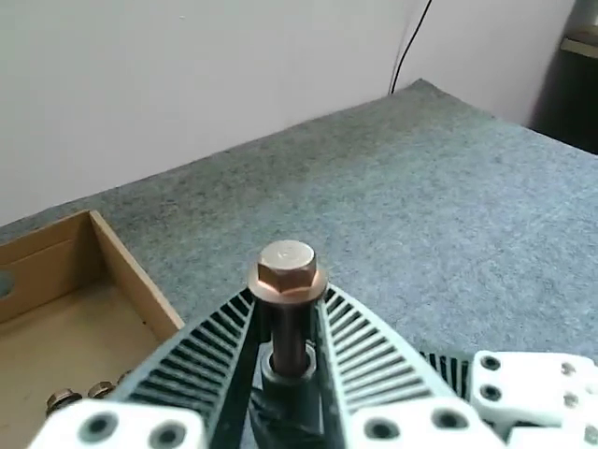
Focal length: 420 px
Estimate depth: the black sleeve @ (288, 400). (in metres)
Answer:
0.121 m
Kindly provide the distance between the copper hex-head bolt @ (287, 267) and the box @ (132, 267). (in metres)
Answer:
0.177 m
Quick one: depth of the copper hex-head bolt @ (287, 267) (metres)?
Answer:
0.111 m
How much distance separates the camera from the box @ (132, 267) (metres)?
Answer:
0.257 m
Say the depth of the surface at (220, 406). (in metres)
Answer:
0.080 m
